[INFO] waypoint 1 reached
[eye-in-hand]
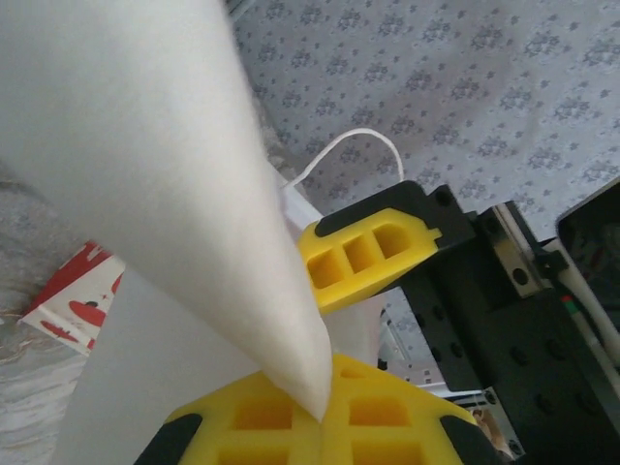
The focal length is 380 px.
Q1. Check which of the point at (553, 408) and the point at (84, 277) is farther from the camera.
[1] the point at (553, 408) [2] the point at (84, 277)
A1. [2]

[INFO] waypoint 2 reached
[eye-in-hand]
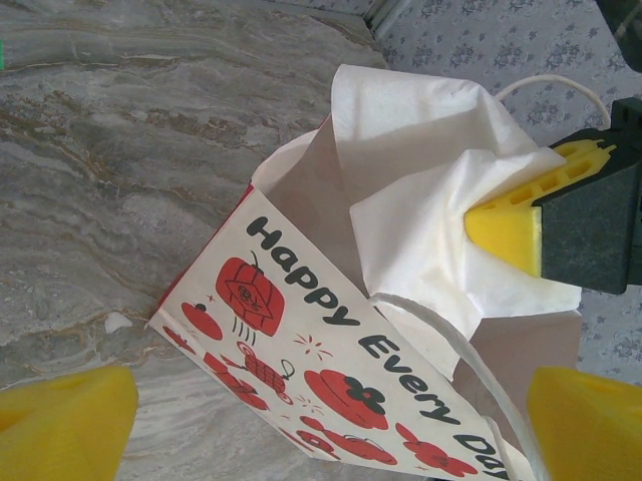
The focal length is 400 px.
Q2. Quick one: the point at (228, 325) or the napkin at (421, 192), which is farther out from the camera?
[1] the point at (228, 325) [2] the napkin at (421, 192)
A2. [1]

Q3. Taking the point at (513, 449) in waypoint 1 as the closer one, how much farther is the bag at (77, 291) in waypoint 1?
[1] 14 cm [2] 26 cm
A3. [1]

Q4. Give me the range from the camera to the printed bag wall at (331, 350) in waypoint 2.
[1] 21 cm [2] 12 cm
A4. [1]

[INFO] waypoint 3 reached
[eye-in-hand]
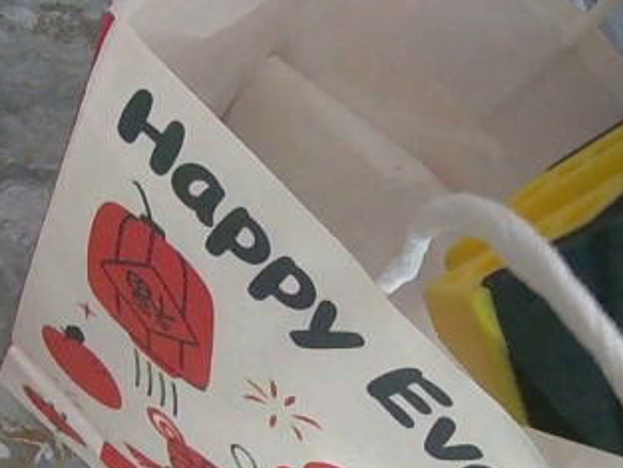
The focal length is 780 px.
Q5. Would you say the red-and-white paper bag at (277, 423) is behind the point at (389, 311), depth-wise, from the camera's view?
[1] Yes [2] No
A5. [1]

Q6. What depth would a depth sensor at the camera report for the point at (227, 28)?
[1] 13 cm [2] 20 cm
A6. [2]

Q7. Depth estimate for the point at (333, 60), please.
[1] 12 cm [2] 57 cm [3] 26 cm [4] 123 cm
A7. [3]

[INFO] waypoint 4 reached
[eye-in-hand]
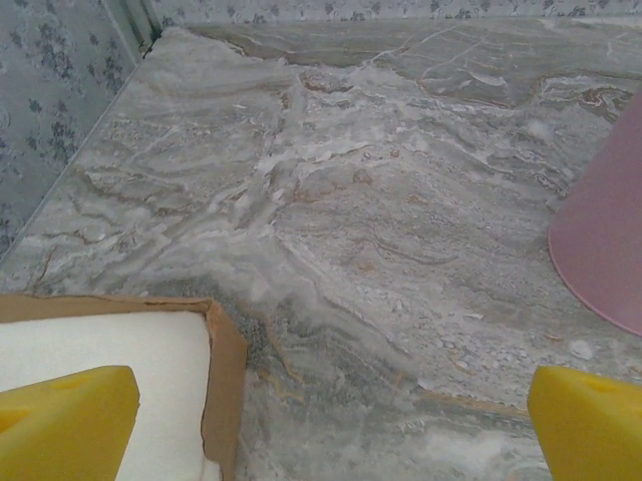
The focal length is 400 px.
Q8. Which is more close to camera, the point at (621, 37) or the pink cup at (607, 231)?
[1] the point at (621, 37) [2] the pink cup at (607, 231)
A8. [2]

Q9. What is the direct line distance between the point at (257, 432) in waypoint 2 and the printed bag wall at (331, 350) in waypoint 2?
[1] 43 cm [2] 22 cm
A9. [2]

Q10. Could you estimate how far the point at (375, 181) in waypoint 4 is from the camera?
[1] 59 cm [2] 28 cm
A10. [2]

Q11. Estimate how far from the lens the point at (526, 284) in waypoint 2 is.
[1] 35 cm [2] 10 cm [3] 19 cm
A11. [3]

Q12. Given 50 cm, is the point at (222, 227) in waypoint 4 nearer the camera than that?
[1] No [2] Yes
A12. [2]

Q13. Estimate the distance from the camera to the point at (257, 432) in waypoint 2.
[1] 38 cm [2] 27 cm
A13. [1]

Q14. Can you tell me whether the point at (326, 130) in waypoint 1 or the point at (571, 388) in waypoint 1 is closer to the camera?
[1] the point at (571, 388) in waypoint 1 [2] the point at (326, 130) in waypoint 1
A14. [1]

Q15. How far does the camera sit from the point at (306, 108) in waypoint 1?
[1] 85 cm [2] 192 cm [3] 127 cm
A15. [1]

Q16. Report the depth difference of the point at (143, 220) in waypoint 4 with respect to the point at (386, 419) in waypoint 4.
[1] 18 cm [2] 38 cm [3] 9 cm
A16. [3]

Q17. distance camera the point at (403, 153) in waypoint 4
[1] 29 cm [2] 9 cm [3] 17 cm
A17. [1]

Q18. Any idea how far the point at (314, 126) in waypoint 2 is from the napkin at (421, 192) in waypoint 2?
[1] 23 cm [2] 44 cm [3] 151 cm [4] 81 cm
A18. [2]

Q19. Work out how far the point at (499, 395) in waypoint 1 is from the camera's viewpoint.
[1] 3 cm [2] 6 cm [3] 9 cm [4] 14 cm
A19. [4]

